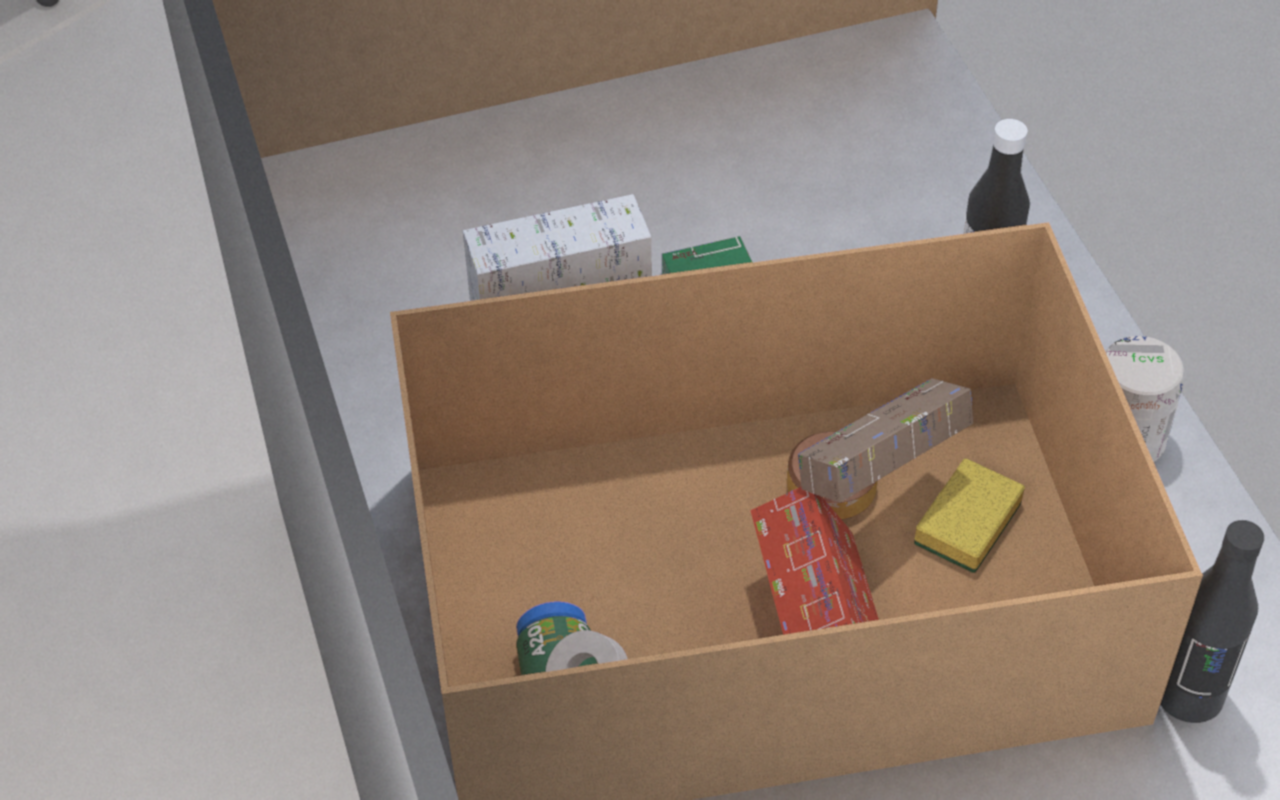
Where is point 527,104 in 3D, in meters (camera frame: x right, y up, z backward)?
(-0.126, 0.331, -2.331)

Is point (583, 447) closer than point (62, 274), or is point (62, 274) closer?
point (583, 447)

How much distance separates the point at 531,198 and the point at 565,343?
38.3cm

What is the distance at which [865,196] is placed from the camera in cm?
223.0

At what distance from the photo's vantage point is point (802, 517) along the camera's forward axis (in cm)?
181.6

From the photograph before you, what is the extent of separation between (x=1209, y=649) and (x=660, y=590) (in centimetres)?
48.6

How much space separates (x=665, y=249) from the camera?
7.156 ft

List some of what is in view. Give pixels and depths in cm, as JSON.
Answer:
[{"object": "bottle", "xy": [1216, 629], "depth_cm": 169.6}, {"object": "box", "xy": [885, 440], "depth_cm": 181.7}]

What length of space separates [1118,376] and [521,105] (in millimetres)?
772

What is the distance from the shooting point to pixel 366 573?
1.177 metres

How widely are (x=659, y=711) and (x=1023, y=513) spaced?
1.572 ft

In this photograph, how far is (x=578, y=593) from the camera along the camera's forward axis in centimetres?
189.3

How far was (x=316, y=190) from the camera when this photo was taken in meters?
2.245

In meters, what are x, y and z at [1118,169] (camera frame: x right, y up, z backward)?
(0.723, 0.348, -3.149)

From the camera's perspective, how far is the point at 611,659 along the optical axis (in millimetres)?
1710

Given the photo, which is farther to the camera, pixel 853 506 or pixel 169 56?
pixel 169 56

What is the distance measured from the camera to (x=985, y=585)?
189.4 centimetres

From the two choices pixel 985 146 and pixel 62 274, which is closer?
pixel 985 146
